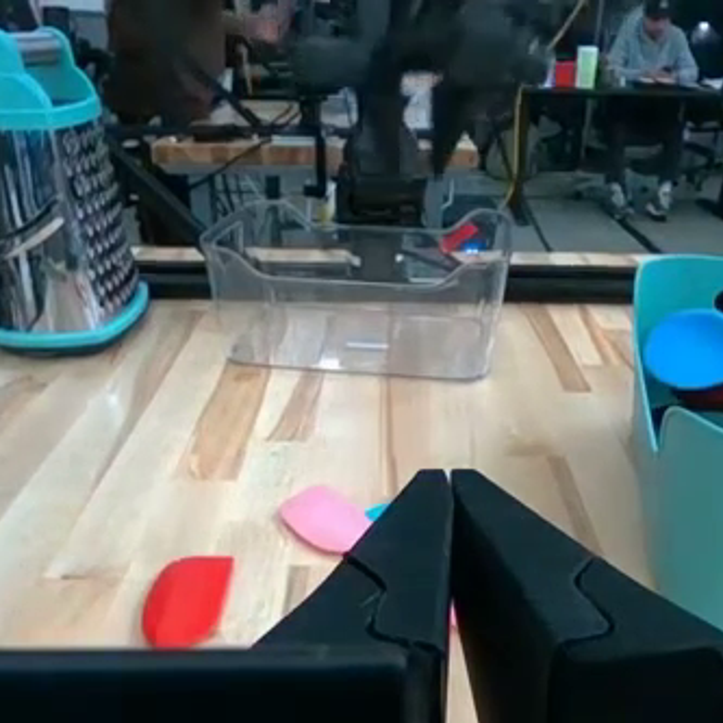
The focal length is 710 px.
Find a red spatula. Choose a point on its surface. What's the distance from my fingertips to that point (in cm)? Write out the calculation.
Where the fingertips would meet: at (464, 507), depth ≈ 10.9 cm
Red spatula: at (185, 600), depth ≈ 35.8 cm
Ahead = object depth − fingertip depth = 35.8 − 10.9 = 24.9 cm
Right of the fingertips ≈ -11.7 cm
Down from the fingertips ≈ 9.0 cm
Distance = √(ahead² + right² + down²) = √(24.9² + (-11.7)² + 9.0²) = 28.9 cm
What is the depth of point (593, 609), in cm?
6.4
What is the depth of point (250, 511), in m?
0.427
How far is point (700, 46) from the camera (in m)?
3.855
